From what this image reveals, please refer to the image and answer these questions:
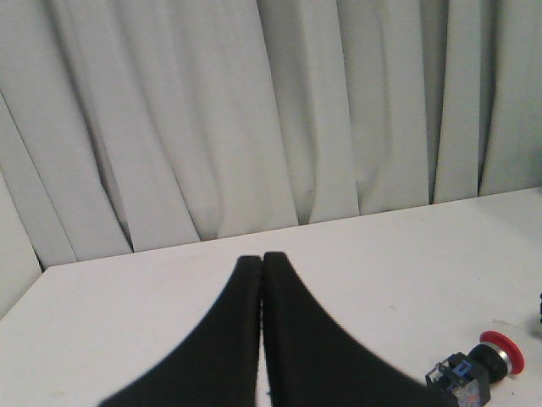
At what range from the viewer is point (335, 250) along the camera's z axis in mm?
610

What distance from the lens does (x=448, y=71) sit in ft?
1.98

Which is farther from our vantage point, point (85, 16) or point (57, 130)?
point (57, 130)

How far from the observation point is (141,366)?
437mm

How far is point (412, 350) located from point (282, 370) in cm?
39.0

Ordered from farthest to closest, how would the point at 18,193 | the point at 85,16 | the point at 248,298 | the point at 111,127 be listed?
1. the point at 18,193
2. the point at 111,127
3. the point at 85,16
4. the point at 248,298

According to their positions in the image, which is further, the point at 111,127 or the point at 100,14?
the point at 111,127

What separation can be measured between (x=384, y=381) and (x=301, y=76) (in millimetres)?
558

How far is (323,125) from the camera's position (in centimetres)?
61.2

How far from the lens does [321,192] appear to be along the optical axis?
0.66 m

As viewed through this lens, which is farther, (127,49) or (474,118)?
(474,118)

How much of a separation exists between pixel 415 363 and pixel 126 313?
0.35m

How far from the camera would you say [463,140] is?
2.128ft

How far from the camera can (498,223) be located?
2.034 ft

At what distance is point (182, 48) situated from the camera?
1.848 ft

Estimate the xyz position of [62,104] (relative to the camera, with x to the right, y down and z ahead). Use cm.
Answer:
(-28.7, -11.0, 57.6)

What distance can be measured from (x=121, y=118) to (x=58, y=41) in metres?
0.12

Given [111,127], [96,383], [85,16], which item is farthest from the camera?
[111,127]

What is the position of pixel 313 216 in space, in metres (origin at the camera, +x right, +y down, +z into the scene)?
(0.070, 0.052, 0.684)

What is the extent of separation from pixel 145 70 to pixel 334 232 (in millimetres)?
369

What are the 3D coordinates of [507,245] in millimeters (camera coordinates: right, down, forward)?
(317, 81, 562)

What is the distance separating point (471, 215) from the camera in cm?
65.1

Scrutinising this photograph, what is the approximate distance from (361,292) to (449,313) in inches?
3.96
